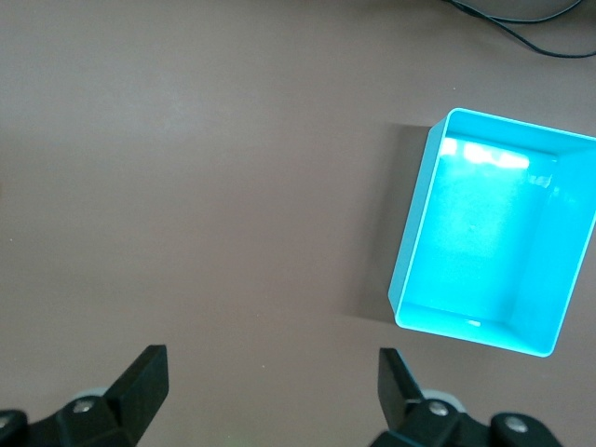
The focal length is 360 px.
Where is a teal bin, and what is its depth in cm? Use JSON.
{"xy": [483, 223], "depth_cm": 60.5}
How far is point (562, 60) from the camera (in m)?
0.575
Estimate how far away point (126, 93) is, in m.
0.598
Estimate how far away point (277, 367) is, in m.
0.650
